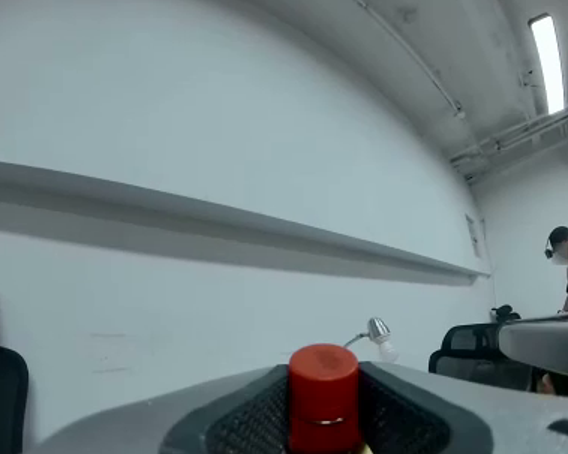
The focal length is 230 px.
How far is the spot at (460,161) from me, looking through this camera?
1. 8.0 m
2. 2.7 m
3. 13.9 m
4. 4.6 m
2
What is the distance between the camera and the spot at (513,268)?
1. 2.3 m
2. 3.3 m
1
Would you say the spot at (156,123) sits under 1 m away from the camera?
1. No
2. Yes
2
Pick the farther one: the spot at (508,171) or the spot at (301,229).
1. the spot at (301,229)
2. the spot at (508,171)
2
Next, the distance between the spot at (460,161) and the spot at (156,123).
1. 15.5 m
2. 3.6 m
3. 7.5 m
2
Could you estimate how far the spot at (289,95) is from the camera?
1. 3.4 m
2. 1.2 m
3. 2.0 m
2
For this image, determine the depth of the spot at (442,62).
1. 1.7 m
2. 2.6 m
1
